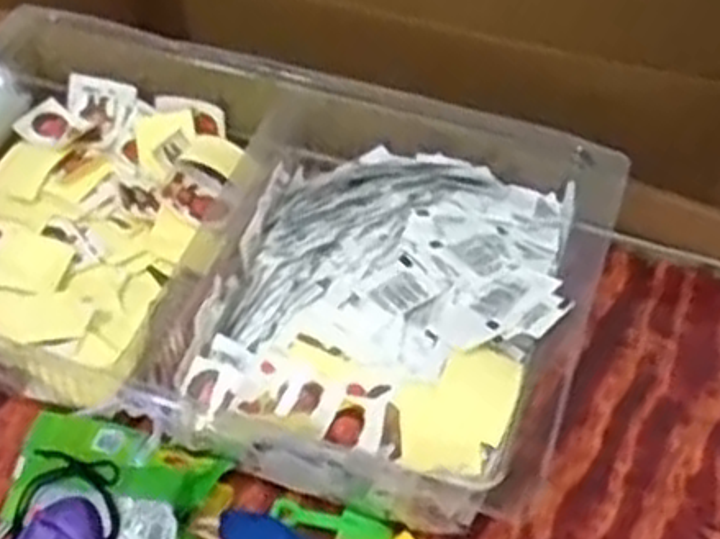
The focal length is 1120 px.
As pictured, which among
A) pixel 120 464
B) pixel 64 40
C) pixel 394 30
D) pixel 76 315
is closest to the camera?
pixel 120 464

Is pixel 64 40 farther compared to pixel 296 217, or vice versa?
pixel 64 40

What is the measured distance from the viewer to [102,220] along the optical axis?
54.0 cm

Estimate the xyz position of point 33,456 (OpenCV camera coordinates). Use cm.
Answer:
(-13.1, 7.5, 44.3)

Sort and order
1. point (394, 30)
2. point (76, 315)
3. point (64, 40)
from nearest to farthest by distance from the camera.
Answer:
point (76, 315) → point (64, 40) → point (394, 30)

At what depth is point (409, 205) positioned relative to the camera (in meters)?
0.508

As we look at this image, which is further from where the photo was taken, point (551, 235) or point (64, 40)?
point (64, 40)

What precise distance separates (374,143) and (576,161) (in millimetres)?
99

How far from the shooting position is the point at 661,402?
1.647 feet

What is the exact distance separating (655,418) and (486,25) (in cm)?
50.9

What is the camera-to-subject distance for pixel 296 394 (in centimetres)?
44.1

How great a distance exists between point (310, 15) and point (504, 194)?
1.550 ft

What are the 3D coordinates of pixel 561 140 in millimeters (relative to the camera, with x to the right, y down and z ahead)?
(93, -60, 525)

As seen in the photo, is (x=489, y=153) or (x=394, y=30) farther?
(x=394, y=30)

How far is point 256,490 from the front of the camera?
46.0 cm

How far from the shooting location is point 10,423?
473 mm

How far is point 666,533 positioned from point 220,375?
190 mm

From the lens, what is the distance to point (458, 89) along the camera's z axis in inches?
37.39

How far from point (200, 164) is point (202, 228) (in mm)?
45

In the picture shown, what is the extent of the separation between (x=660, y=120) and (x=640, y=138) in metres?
0.024

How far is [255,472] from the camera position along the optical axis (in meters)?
0.453

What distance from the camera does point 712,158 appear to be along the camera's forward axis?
872 millimetres

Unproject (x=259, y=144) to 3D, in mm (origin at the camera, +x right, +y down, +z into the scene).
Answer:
(-52, -64, 576)
